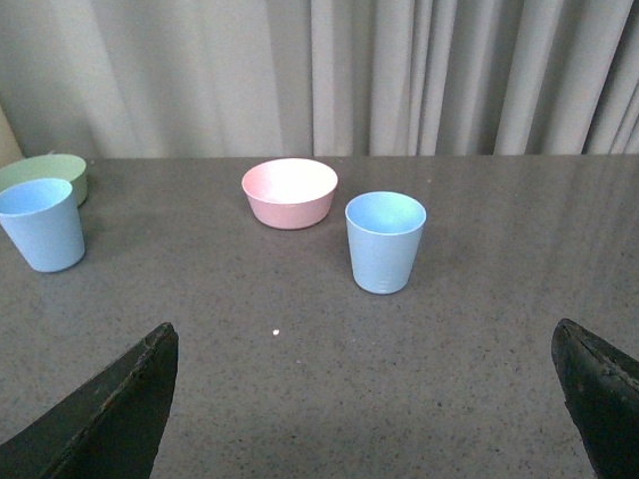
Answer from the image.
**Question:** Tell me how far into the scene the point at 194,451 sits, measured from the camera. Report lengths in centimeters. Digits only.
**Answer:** 32.4

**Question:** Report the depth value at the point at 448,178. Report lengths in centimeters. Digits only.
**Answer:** 67.2

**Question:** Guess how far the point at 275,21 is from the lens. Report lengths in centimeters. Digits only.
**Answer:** 61.4

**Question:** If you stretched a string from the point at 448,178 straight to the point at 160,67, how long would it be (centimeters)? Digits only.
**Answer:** 46.3

